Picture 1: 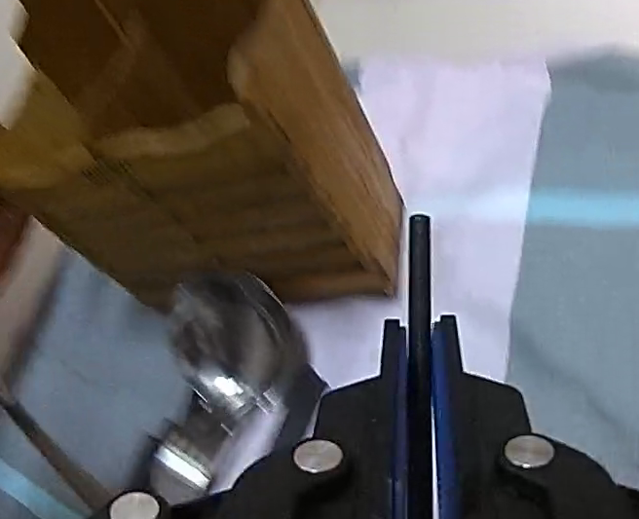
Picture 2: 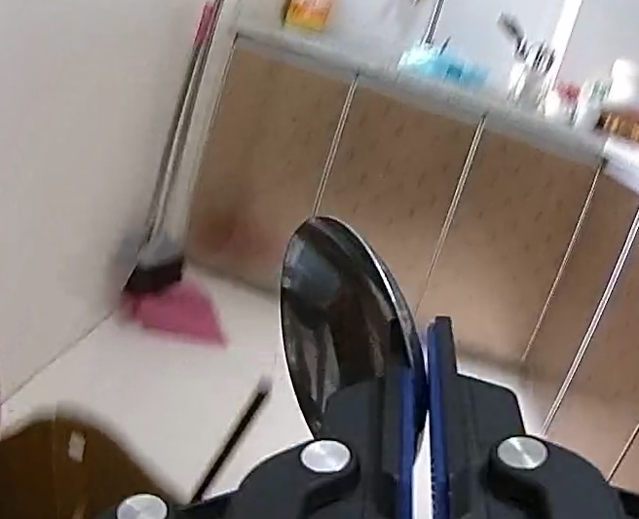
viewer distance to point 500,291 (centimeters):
188.9
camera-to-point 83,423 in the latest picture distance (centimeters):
28.9
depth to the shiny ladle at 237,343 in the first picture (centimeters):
27.7
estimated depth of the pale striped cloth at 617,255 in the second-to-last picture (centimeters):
23.9
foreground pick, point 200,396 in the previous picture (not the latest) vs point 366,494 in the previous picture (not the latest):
point 366,494 in the previous picture (not the latest)
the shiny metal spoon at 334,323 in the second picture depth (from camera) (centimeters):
14.3
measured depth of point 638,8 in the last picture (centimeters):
171.1
